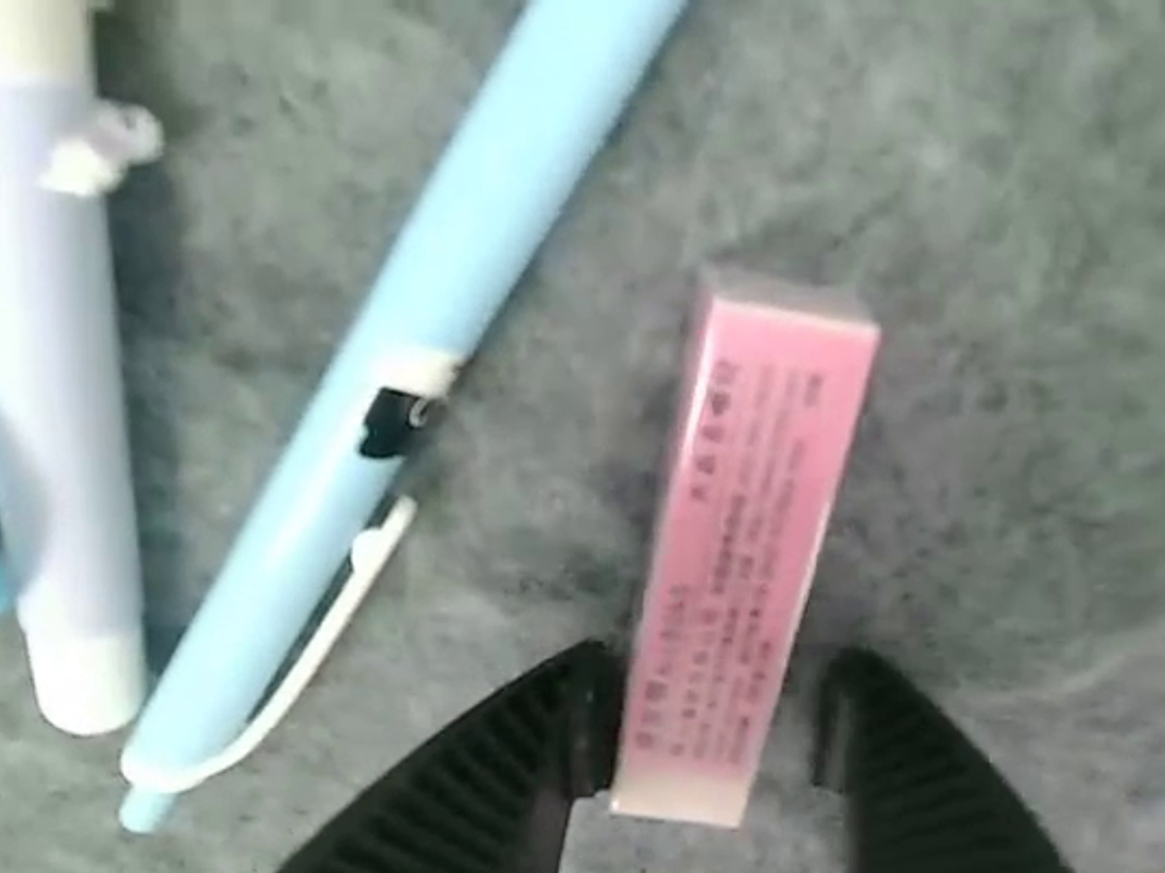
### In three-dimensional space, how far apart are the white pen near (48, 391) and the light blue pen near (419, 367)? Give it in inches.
1.4 in.

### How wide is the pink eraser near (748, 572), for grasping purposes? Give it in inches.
0.7 in.

